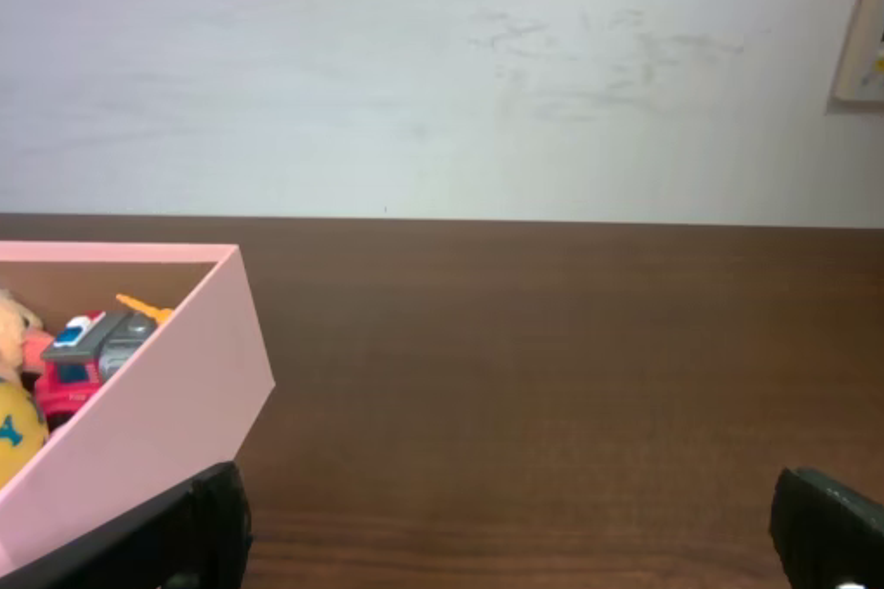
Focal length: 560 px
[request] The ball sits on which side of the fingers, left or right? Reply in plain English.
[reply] The answer is left.
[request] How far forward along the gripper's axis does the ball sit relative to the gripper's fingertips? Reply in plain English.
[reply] About 11.4 cm.
